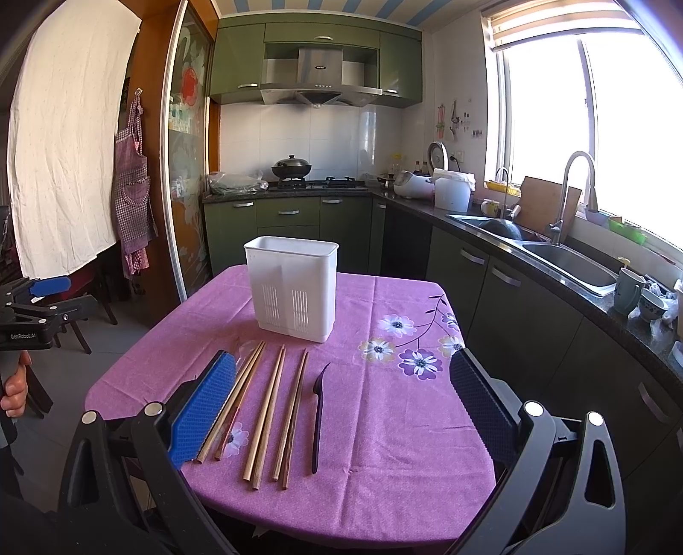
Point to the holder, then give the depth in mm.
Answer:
(293, 288), 396 mm

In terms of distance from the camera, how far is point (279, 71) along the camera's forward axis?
176.4 cm

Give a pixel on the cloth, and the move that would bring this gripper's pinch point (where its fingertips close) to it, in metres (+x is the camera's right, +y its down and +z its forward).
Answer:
[384, 418], offset (0.056, 0.135, 0.168)

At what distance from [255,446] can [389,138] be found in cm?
260.4

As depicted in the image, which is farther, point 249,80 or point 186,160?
point 249,80

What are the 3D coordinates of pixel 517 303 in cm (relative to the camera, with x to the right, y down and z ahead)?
(52.7, 6.5, 64.8)

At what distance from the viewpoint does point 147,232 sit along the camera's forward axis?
1.21 m

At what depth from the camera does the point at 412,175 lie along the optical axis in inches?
59.29

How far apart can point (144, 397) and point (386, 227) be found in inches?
64.39

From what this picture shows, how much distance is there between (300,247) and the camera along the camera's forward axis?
425mm

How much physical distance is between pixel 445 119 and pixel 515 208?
106.1 cm

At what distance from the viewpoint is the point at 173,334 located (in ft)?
1.38

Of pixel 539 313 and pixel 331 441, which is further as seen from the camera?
pixel 539 313

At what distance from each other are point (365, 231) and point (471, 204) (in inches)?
34.35

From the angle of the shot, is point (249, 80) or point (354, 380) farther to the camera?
point (249, 80)

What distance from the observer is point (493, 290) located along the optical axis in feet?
2.50

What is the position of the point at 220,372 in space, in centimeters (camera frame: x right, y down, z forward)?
(-5.0, 3.9, 9.9)

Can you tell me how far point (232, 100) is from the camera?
1736 millimetres

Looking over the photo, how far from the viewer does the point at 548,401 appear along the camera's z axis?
1.609 ft

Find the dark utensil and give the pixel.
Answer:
[317,410]
